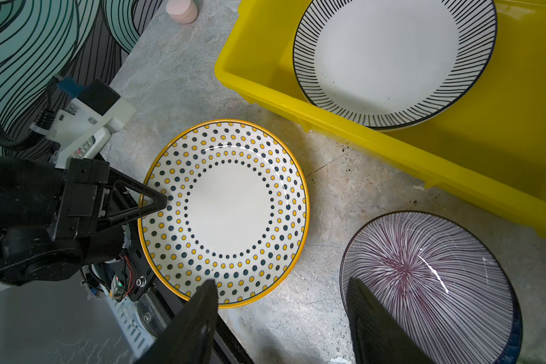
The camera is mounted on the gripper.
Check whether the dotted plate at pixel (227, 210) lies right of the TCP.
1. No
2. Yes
1. No
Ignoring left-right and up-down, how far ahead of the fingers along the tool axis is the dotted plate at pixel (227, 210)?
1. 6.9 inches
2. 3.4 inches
1. 6.9 inches
